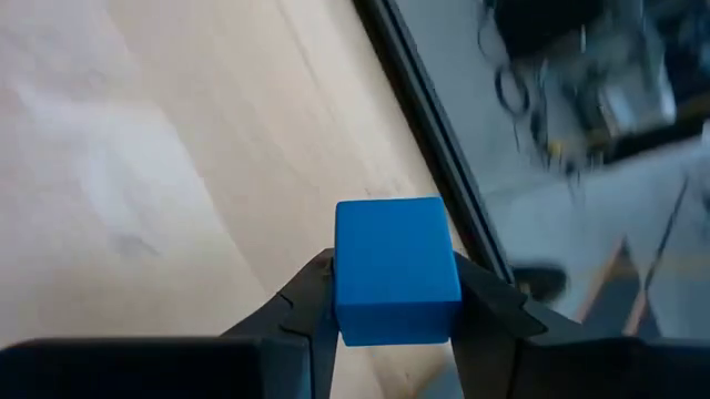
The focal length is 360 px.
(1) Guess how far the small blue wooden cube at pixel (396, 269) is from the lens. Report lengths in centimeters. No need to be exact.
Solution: roughly 8cm
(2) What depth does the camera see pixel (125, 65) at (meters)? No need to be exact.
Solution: roughly 0.17m
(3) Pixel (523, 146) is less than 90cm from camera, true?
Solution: no
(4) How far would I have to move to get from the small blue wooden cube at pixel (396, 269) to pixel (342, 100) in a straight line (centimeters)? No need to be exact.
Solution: roughly 18cm
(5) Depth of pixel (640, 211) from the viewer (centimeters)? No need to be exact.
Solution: roughly 296cm
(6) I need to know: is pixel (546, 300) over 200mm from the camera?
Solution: yes
